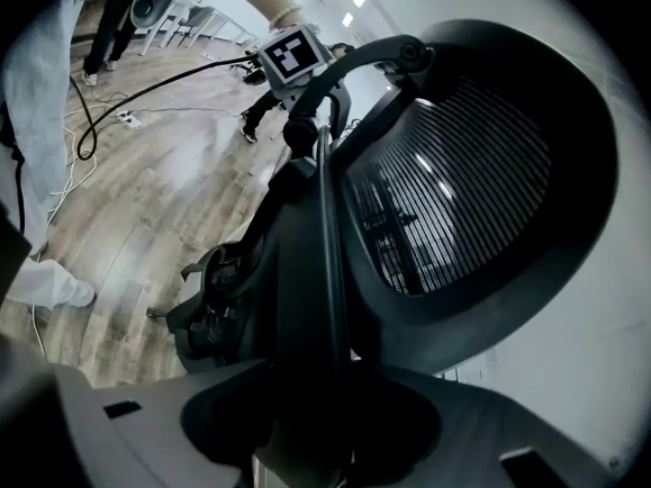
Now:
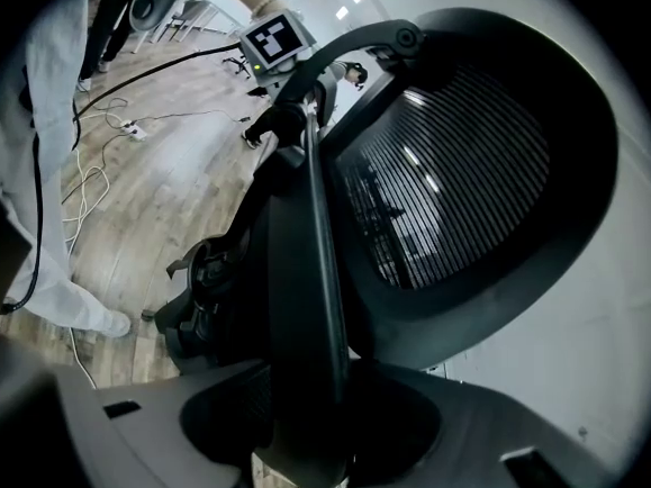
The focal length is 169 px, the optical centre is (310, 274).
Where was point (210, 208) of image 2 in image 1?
[194, 194]
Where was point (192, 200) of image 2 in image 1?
[175, 185]
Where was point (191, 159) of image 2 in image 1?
[182, 147]
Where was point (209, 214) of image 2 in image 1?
[191, 199]
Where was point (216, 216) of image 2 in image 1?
[199, 202]
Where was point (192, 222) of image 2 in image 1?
[171, 205]
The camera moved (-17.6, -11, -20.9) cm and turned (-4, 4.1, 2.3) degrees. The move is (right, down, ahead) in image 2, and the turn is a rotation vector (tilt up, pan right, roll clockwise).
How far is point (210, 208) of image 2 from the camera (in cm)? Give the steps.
In image 1: (194, 194)
Lens distortion: too large to triangulate
Estimated depth: about 110.7 cm
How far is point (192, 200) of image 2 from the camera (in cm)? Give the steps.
In image 1: (175, 185)
Lens distortion: too large to triangulate
Estimated depth: about 99.6 cm
